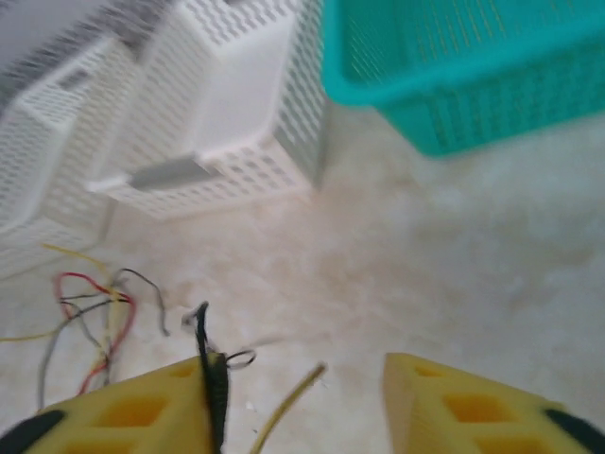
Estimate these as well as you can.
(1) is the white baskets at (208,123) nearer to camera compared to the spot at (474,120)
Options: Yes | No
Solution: No
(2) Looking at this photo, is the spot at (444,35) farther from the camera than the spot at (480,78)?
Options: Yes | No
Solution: Yes
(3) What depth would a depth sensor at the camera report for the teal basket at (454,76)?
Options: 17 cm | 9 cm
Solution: 17 cm
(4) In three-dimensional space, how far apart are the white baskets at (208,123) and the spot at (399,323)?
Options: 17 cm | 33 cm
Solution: 33 cm
